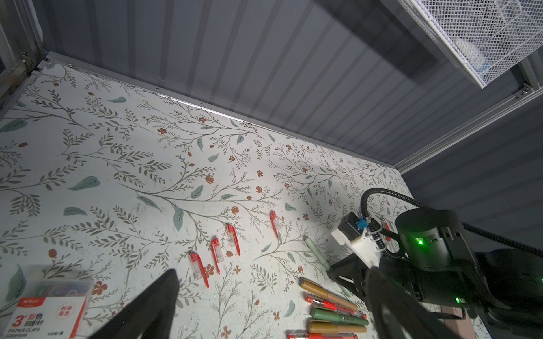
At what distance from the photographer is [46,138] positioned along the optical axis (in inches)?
10.67

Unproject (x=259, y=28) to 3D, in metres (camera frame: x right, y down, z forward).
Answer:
(-0.024, -0.263, 0.378)

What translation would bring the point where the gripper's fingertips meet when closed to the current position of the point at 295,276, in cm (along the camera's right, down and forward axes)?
(4.4, 13.6, 25.9)

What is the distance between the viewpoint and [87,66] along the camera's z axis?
0.367 m

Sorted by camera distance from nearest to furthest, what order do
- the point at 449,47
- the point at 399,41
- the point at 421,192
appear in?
the point at 449,47, the point at 399,41, the point at 421,192

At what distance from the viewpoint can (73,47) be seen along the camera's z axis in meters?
0.361

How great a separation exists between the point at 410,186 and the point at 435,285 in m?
0.726

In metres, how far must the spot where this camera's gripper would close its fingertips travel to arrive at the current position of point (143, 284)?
0.240

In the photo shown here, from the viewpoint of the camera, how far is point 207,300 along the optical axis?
0.270 metres

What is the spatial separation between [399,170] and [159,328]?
1.042 metres

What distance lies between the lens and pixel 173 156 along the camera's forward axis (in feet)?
1.160

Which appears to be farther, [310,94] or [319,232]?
[310,94]

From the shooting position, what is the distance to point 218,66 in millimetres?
427

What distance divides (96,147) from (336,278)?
0.472 meters

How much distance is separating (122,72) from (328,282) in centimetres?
59.8

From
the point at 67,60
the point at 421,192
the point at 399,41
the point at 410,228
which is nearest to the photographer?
the point at 410,228

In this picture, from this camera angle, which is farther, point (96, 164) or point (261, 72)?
point (261, 72)

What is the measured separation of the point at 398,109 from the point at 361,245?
0.497 metres

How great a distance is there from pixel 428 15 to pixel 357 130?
0.408 m

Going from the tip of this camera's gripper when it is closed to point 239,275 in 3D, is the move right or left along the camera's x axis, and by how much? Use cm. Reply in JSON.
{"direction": "left", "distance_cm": 5.2}

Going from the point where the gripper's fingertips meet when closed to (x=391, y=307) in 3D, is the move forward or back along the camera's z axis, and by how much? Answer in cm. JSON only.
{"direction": "back", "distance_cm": 1.9}

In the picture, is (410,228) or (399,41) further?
(399,41)

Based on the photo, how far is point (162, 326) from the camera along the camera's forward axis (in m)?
0.082

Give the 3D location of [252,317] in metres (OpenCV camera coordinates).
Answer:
(-0.029, 0.210, 0.286)

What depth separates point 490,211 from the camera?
638 millimetres

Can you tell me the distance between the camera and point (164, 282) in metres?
0.084

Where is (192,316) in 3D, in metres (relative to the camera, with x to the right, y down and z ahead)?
(-0.105, 0.184, 0.253)
